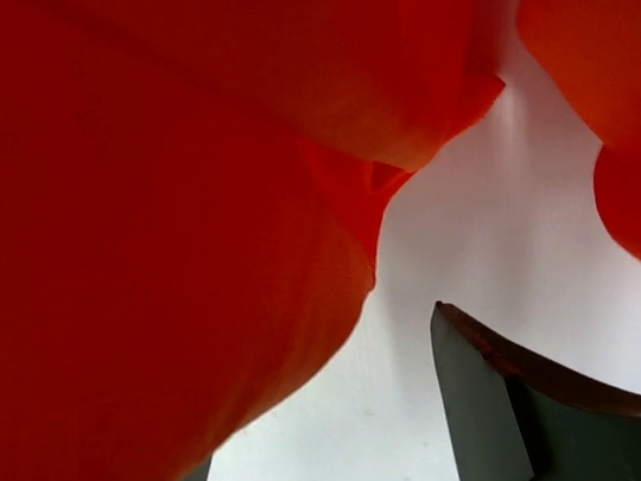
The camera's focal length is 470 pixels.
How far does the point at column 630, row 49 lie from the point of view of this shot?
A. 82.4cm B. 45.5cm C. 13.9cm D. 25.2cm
C
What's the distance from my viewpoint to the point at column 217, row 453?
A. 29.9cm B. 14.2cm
A
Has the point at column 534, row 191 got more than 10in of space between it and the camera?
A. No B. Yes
A
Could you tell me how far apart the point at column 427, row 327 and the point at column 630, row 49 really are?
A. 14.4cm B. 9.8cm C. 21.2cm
A
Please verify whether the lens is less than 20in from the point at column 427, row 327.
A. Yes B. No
A
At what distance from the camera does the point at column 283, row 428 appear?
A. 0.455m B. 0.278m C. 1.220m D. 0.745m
B
